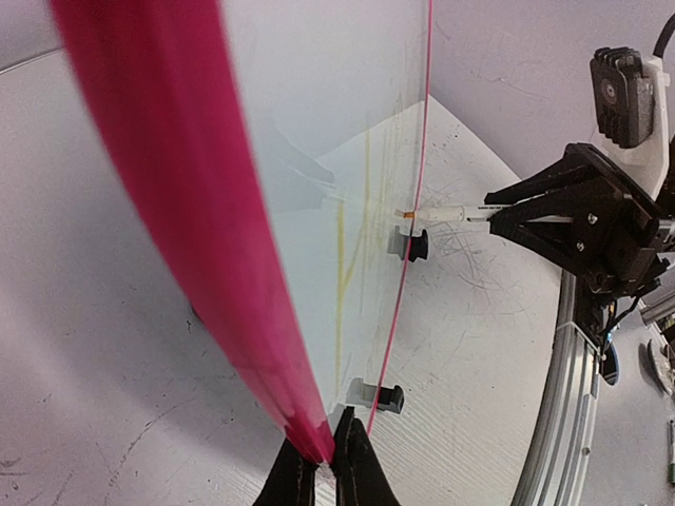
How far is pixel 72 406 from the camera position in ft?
0.562

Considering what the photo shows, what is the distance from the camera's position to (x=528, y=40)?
49.6cm

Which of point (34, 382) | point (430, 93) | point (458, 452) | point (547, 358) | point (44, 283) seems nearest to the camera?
point (34, 382)

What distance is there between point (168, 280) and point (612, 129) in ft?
1.026

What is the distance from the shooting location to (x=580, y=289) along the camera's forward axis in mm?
478

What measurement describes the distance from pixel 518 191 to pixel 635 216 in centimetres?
7.8

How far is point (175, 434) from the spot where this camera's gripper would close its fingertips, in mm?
155

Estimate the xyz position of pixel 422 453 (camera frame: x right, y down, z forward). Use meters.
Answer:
(0.077, 0.170, 0.255)

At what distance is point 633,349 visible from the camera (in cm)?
50.9

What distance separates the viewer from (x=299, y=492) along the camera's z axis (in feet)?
0.199

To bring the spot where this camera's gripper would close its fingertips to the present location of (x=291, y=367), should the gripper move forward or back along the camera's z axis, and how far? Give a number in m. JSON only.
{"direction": "back", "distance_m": 0.041}

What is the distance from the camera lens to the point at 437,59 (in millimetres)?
611

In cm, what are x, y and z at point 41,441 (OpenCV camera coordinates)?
(-17.7, 12.0, 15.0)

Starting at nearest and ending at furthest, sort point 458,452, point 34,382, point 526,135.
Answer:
point 34,382 → point 458,452 → point 526,135

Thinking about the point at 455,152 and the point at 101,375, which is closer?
the point at 101,375

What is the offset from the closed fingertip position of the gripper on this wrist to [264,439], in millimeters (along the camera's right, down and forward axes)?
(-44, 78, 123)

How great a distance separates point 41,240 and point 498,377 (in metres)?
0.437

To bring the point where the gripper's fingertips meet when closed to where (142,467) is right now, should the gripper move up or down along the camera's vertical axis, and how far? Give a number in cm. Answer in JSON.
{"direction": "down", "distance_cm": 8.5}

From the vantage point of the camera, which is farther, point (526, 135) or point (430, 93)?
point (430, 93)

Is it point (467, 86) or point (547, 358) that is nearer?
point (547, 358)

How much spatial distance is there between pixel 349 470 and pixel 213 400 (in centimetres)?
17.8

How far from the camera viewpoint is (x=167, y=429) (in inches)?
7.61

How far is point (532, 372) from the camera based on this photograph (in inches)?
14.09

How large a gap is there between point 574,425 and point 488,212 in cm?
33.7

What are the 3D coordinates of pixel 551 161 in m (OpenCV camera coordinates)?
(0.428, -0.163, 0.587)

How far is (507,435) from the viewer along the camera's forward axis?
29.7 centimetres

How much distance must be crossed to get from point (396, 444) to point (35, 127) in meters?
0.430
